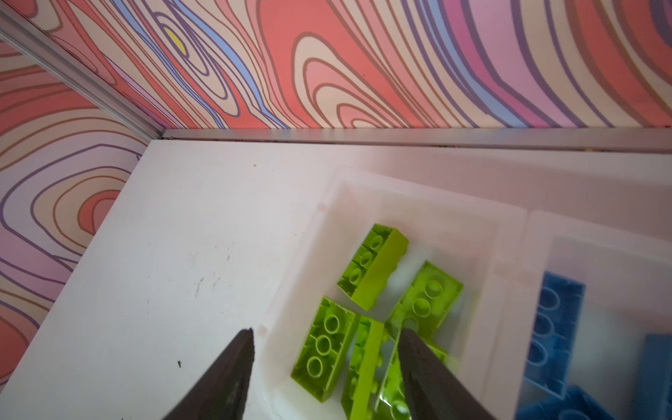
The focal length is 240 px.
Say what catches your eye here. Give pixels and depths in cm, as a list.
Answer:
- green bin [400, 203]: 16.9 cm

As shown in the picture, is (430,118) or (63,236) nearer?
(430,118)

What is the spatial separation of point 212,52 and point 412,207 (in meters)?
0.306

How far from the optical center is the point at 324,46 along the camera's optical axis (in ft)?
0.788

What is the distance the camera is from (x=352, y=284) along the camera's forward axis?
0.201 meters

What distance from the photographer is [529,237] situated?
12.0cm

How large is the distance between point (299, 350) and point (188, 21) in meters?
0.349

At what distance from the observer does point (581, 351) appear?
14.8 centimetres

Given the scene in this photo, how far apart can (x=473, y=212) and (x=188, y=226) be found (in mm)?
357

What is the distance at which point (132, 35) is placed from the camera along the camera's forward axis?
319 mm

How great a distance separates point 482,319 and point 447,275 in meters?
0.070

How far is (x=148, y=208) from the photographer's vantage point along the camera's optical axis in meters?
0.404

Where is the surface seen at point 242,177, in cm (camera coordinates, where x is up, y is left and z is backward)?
(4.2, 11.8, -34.4)

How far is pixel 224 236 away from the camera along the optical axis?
0.313 metres

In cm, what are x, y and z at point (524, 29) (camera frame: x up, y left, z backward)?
(12.6, -15.1, -17.6)

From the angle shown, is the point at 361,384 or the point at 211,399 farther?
the point at 361,384

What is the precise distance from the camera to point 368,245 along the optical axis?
20.7cm

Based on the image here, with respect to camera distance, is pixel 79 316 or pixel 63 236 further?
pixel 63 236
